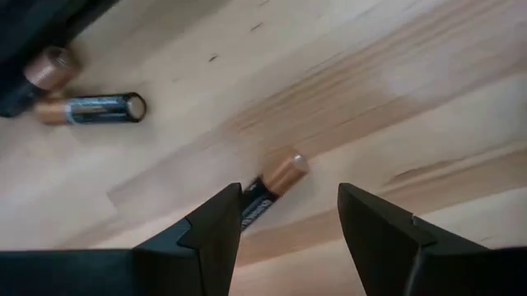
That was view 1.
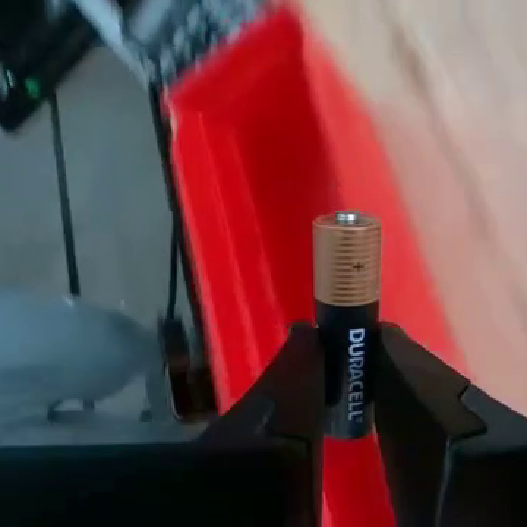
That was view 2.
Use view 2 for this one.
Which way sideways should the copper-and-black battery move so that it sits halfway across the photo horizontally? Left
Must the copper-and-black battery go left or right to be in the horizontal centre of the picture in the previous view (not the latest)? Right
